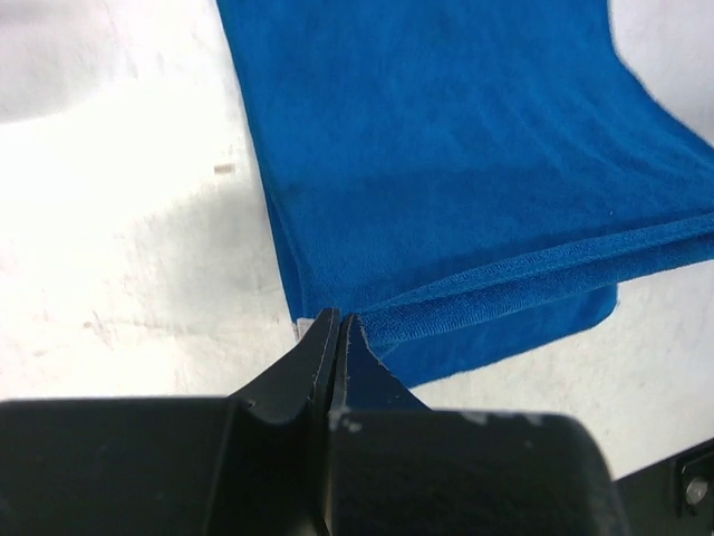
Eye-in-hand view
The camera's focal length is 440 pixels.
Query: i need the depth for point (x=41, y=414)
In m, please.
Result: ~0.033 m
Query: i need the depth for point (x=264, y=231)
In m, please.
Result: ~0.282 m
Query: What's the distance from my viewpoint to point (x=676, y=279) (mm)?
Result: ~403 mm
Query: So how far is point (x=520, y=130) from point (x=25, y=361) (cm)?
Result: ~34.7 cm
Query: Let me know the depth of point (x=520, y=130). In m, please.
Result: ~0.305 m
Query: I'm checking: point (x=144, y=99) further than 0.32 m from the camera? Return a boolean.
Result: False
